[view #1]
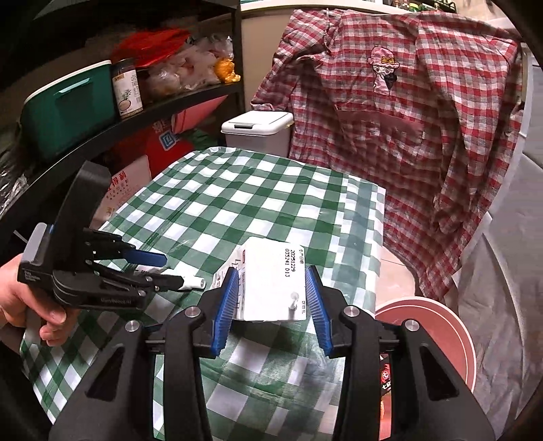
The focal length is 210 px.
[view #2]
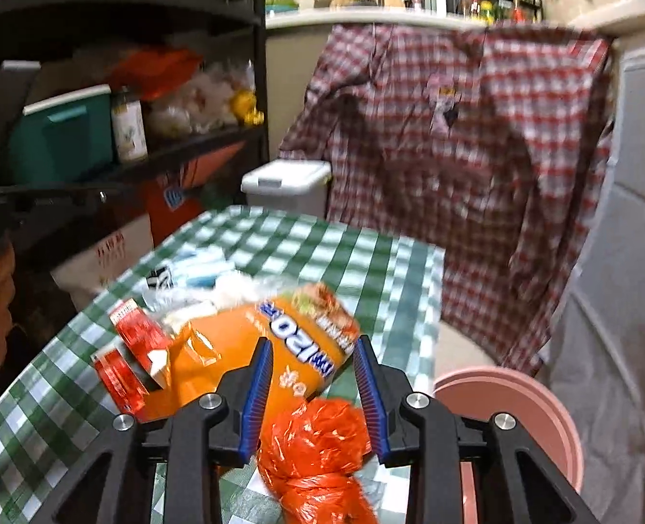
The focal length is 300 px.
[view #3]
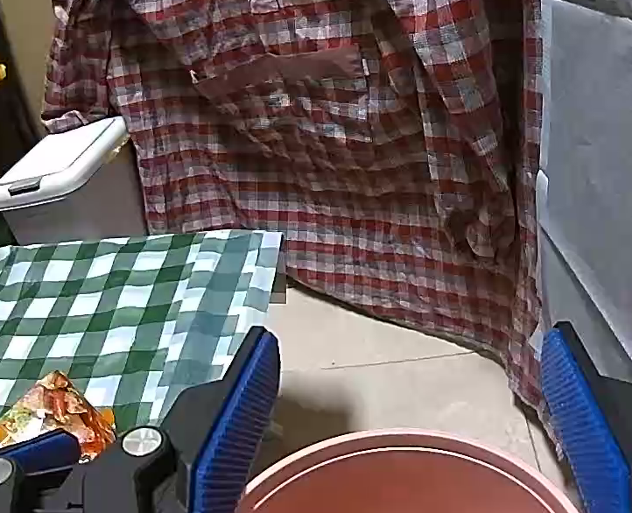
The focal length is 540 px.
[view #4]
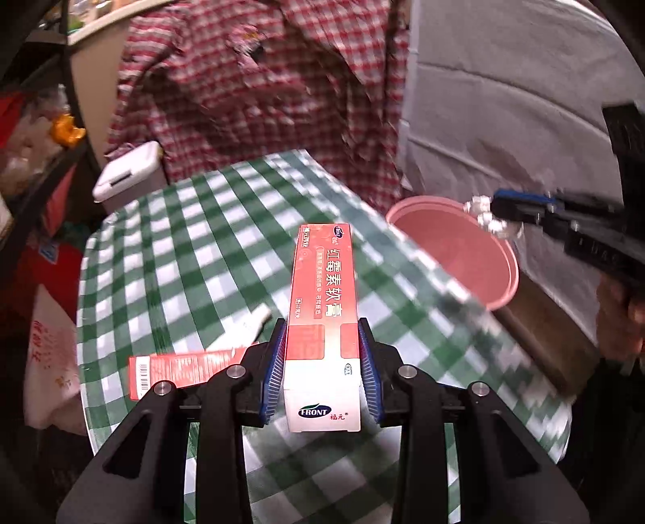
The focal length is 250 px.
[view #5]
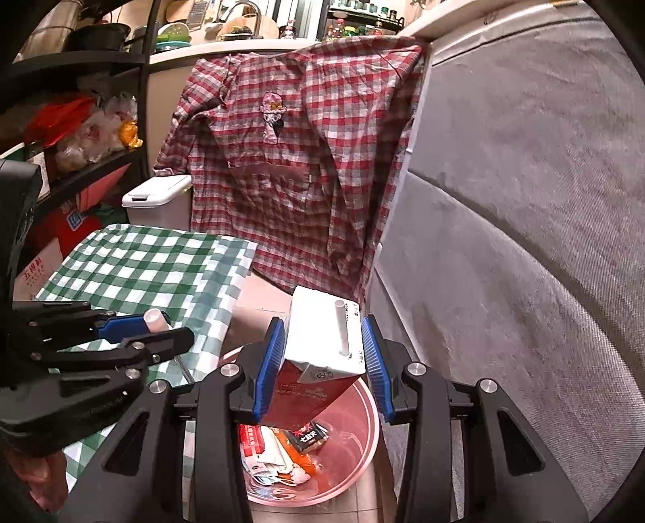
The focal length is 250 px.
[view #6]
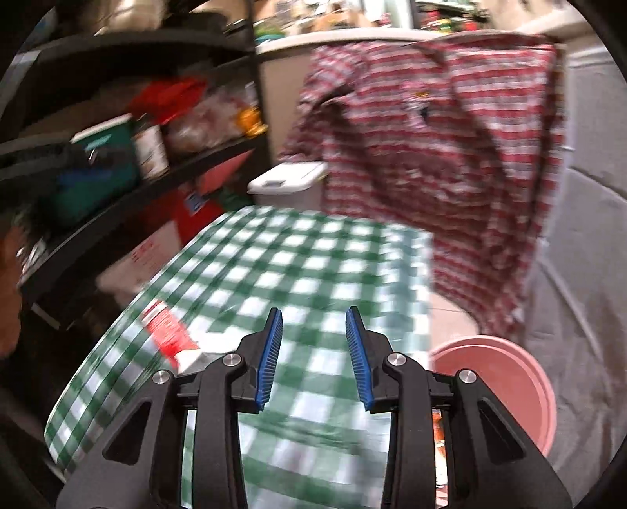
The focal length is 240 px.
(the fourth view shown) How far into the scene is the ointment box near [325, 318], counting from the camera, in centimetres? 11.5 centimetres
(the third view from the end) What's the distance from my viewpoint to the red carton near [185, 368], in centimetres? 15.2 centimetres
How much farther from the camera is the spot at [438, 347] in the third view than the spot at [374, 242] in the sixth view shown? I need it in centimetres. 35.7 centimetres
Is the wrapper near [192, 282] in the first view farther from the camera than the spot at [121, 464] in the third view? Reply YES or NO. YES
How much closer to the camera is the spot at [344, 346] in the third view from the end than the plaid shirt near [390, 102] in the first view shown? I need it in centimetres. 33.9 centimetres
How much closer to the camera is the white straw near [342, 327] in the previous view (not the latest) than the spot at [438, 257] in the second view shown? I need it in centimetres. 36.4 centimetres
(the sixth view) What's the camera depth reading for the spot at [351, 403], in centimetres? 20.5 centimetres
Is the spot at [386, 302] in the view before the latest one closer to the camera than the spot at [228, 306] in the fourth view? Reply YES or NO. NO
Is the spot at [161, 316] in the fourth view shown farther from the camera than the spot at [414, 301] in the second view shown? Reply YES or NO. NO
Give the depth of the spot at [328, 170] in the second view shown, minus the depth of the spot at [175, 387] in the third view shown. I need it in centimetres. 44.0 centimetres
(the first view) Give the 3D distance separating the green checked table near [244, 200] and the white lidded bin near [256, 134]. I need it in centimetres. 32.2 centimetres
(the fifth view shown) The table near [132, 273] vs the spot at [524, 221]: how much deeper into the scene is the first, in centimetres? 23.7 centimetres
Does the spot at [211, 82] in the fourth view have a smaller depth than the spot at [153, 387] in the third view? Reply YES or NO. NO
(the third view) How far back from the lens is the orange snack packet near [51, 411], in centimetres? 32.9 centimetres
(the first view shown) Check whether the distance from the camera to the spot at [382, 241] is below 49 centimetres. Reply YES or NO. YES
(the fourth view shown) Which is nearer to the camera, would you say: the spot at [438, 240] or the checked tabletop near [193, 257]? The checked tabletop near [193, 257]
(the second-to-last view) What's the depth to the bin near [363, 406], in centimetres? 30.7 centimetres
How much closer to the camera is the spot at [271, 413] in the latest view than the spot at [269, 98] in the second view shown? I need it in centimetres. 62.0 centimetres
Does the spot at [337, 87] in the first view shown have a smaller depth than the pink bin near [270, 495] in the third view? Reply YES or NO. NO
